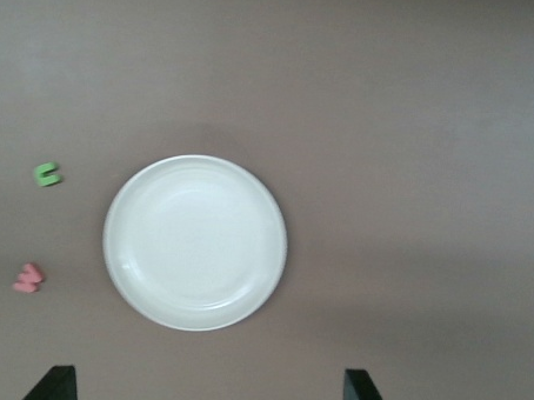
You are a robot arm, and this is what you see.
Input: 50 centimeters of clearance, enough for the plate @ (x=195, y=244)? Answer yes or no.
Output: yes
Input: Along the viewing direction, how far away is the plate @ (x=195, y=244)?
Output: 521 millimeters
